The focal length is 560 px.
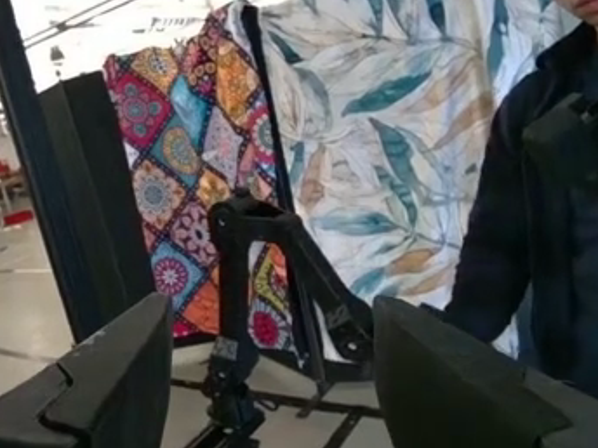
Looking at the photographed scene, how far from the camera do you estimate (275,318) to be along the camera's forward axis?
2828 millimetres

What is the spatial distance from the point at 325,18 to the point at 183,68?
861mm

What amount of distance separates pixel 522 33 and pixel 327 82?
2.328ft

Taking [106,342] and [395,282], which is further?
[395,282]

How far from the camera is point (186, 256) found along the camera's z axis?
10.539ft

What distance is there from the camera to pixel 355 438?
2.27m

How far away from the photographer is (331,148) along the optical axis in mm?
2342

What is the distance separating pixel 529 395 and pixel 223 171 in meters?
2.79

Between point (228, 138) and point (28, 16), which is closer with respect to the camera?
point (228, 138)

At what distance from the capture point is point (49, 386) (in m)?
0.06

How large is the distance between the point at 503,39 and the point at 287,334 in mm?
1594

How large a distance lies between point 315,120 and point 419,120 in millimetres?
416

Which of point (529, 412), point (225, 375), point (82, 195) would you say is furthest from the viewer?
point (82, 195)

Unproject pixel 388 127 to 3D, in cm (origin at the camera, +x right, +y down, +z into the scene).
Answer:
(33.7, -37.2, 223.4)

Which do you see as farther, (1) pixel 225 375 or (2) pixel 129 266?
(2) pixel 129 266

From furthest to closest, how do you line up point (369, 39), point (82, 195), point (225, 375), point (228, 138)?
1. point (82, 195)
2. point (228, 138)
3. point (369, 39)
4. point (225, 375)

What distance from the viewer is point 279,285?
107.00 inches

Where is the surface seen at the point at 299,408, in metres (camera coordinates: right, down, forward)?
(-0.002, 0.842, 2.580)

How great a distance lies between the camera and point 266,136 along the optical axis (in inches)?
95.44

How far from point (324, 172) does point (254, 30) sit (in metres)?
0.66

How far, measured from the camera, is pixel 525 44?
1.91 meters

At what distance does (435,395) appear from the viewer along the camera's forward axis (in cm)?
8.3

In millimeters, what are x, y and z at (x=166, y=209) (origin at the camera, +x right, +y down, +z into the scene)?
(-770, -85, 3189)
